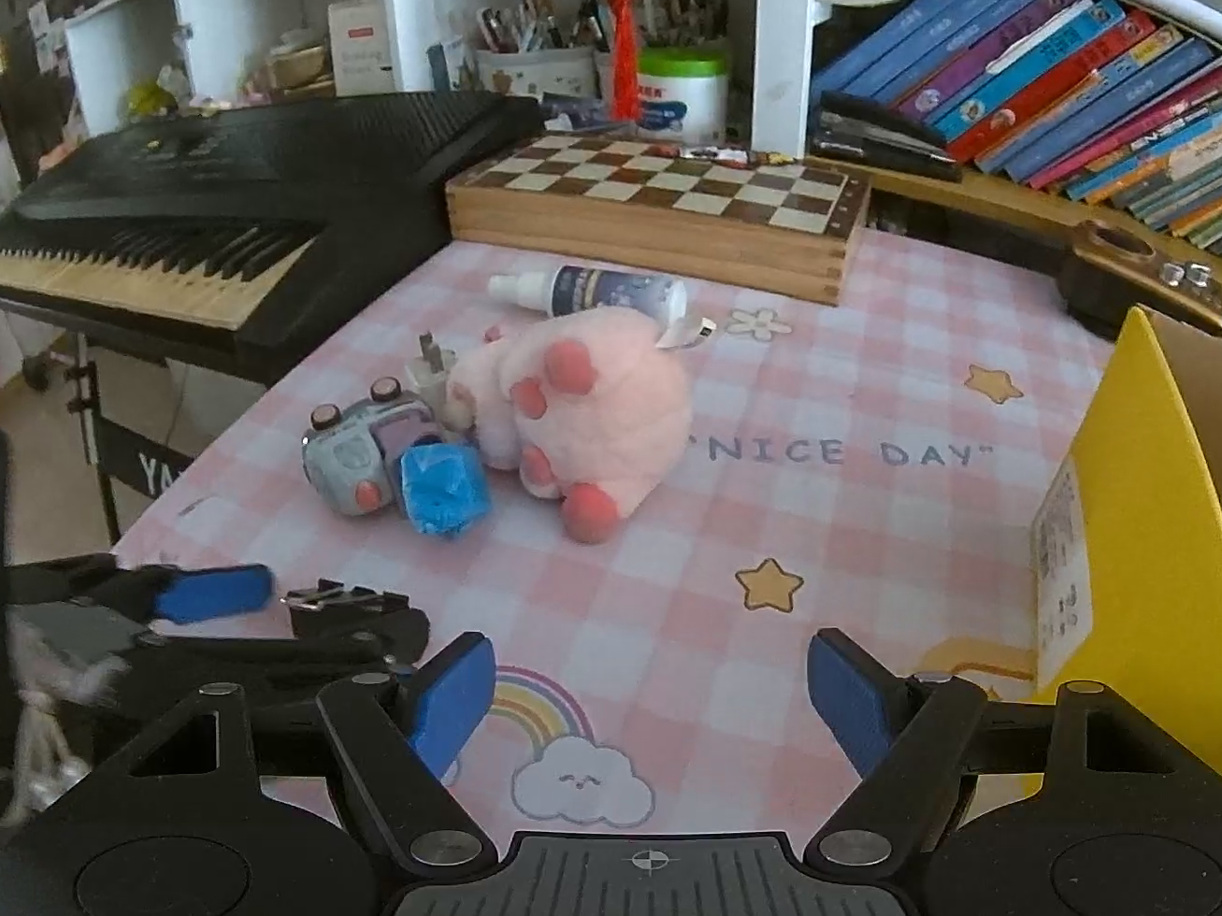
Query: I'd like to know the distance between the pink plush toy located at column 575, row 401 and the brown-and-cream chessboard located at column 778, row 228. Answer in centimeters. Leave out the unit.
Result: 21.5
Query: Looking at the picture, what's the actual width of the pink plush toy located at column 575, row 401, in centimeters? Leave out the unit.
Result: 8.7
Query: Find the depth of the box located at column 357, row 25. Answer in centimeters. Leave out the unit.
Result: 62.9
